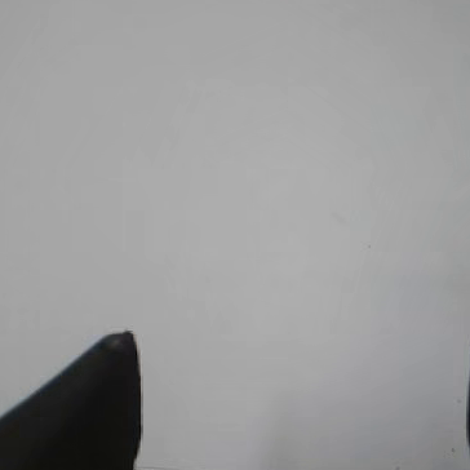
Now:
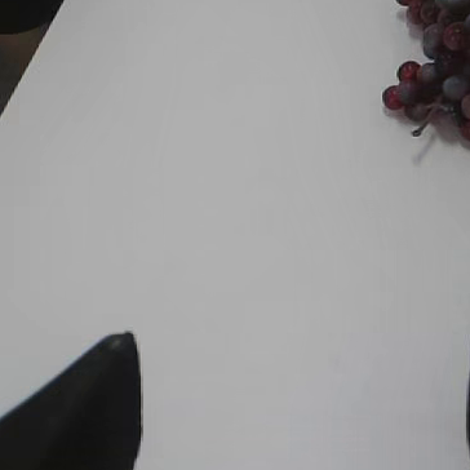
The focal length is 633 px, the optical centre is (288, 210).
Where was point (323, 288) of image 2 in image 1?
[322, 131]
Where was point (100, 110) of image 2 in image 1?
out of view
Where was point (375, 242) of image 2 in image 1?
[383, 70]
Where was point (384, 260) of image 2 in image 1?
[394, 93]
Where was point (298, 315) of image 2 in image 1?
[295, 165]
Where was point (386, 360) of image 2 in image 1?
[395, 215]
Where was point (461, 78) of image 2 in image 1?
out of view
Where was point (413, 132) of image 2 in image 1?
out of view
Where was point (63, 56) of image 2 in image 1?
out of view
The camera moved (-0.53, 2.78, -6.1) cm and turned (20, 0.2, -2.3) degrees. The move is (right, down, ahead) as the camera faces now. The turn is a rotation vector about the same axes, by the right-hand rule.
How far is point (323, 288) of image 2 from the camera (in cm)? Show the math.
In image 1: (322, 131)
Lens distortion: small
Corrected for the turn = (322, 131) rotated by (-20, -0.2, 2.3) degrees = (319, 356)
Parallax in y = 356 - 288 = 68 px
Pixels from centre = 356 - 210 = 146 px
Depth = (focal length · move down - pixels from centre · move ahead) / parallax = (633 · 2.78 - 146 · (-6.1)) / 68 = (1759.74 - (-890.6)) / 68 = 2650.34 / 68 = 39.0 cm
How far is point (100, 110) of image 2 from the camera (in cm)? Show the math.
In image 1: out of view, so can't triangulate
Depth by eye ≈ 50.2 cm
